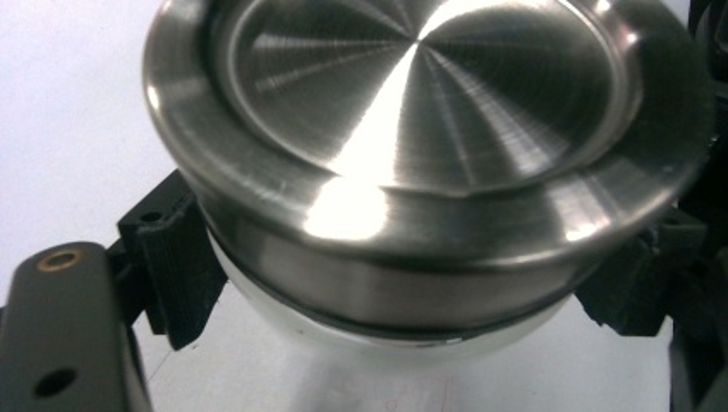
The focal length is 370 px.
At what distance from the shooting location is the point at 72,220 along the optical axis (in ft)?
0.637

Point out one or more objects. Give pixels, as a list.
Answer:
- glass jar (404, 172)

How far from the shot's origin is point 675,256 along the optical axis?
69mm

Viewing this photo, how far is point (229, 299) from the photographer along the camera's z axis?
17.4 centimetres

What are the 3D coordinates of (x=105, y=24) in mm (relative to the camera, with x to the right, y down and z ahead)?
(-196, -138, 282)

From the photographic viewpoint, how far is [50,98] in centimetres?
23.9

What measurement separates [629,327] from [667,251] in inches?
0.74

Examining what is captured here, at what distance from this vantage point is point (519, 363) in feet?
0.536

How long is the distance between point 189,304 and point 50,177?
194 mm

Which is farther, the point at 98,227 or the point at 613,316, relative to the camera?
the point at 98,227

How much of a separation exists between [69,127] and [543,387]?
0.967 feet

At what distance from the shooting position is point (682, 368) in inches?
2.47

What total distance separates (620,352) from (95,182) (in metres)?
0.281

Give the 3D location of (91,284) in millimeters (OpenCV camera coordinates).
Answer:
(-45, 13, 61)

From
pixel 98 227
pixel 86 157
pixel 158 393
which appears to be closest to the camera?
pixel 158 393

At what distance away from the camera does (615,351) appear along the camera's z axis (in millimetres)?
168

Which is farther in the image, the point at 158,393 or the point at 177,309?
the point at 158,393

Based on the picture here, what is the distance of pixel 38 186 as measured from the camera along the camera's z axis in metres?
0.204
